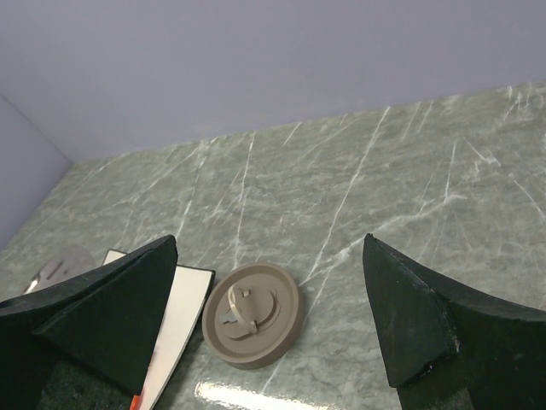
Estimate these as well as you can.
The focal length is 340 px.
Quick check: width of the lid near (252,315)? Use inches. Leave out the unit. Answer: 4.4
The lid near (252,315) — depth? Use inches. Leave out the unit. Answer: 14.1
